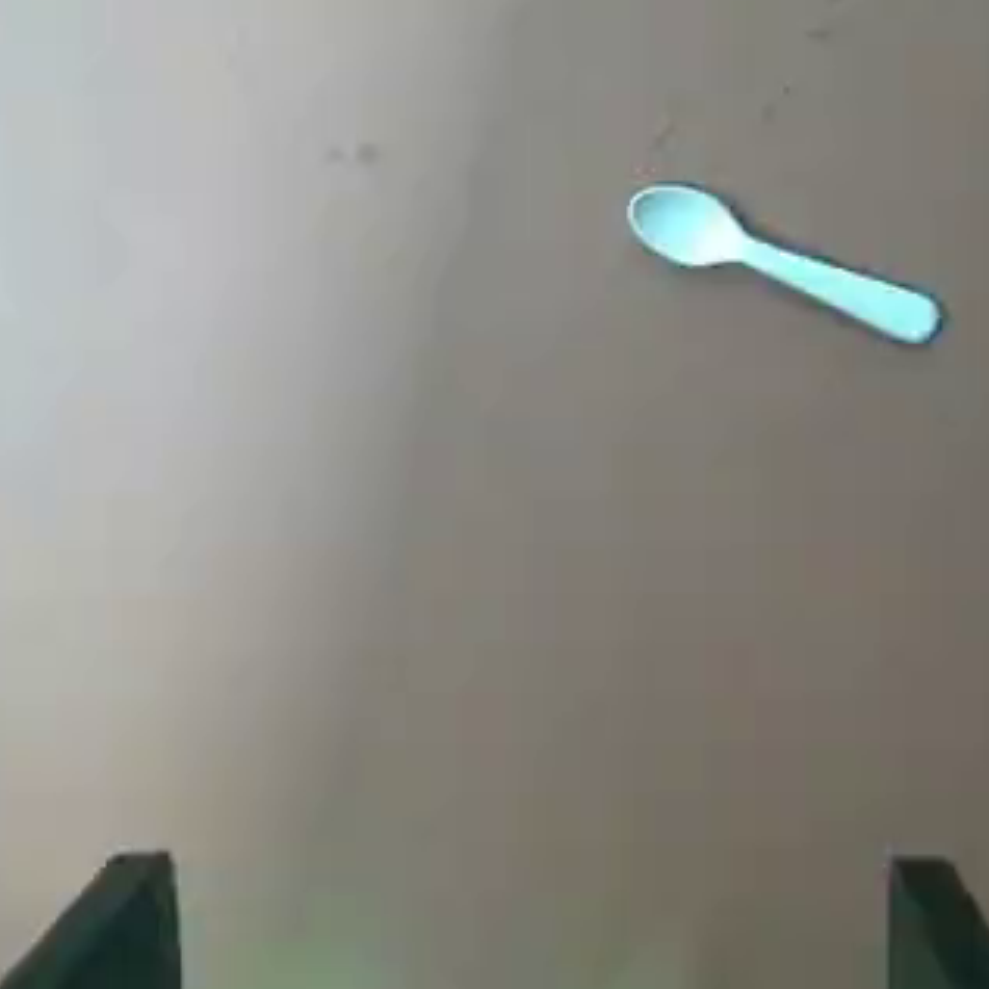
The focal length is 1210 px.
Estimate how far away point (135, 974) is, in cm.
12.7
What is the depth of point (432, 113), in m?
0.54
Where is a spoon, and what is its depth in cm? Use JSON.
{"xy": [678, 223], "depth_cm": 55.7}
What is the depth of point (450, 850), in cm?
65.3
